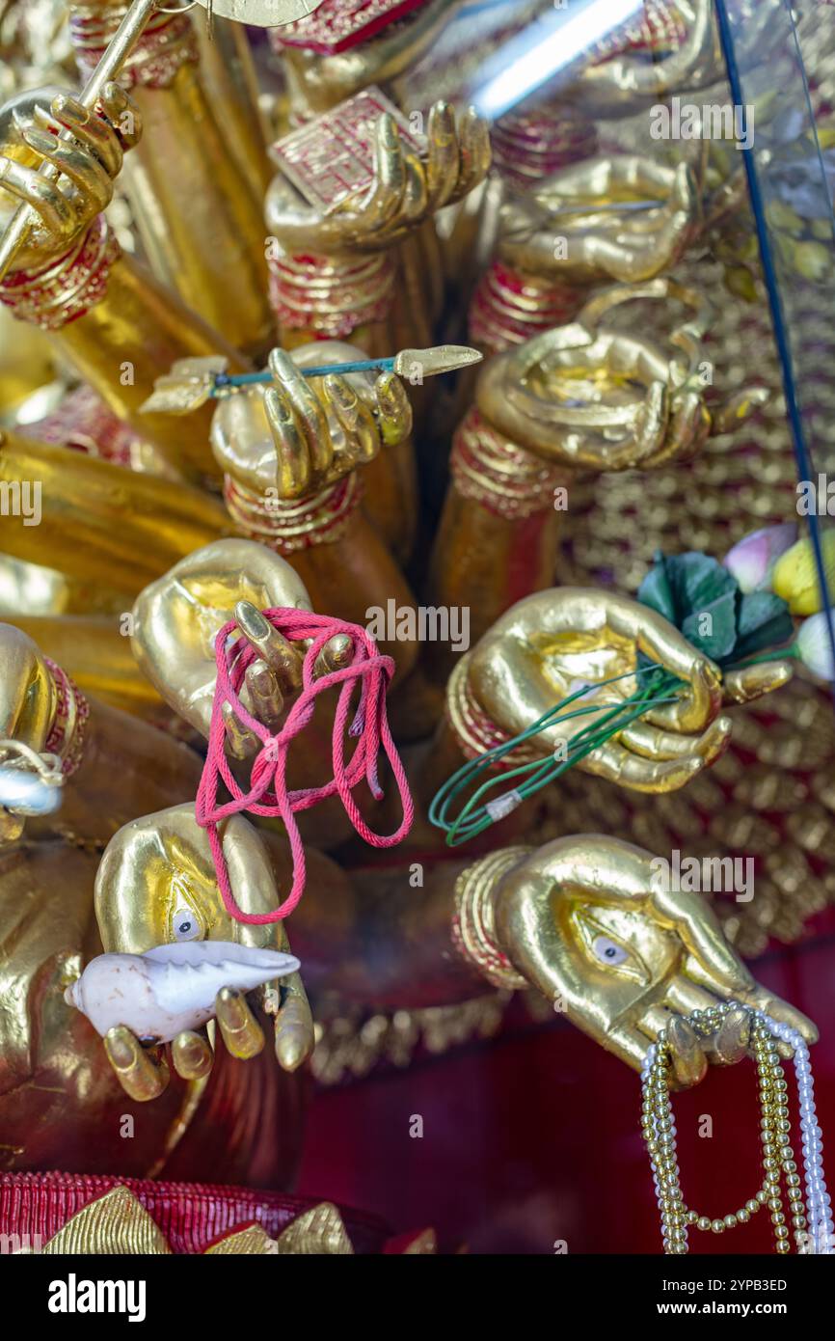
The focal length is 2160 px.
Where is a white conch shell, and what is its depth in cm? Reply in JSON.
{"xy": [169, 986], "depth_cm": 105.4}
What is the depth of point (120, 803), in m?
1.237
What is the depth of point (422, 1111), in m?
1.487
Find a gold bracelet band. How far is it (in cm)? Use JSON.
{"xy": [294, 514], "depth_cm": 123.8}
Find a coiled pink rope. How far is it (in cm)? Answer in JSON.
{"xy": [278, 745], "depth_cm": 106.0}
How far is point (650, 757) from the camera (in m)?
1.190
